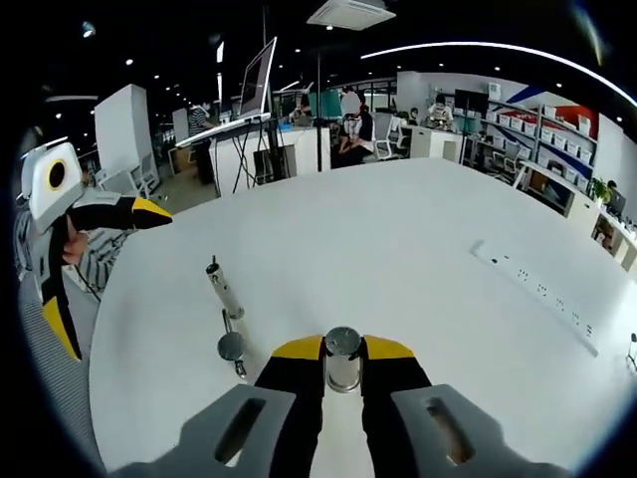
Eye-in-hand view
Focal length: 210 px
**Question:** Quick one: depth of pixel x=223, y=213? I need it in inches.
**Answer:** 15.1

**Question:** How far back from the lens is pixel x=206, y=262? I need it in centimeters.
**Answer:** 26.1

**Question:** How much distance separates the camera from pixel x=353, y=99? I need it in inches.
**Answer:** 66.6

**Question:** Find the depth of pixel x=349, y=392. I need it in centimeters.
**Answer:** 13.2

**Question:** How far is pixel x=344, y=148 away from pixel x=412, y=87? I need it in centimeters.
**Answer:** 412.7

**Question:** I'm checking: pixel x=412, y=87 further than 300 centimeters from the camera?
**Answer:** yes

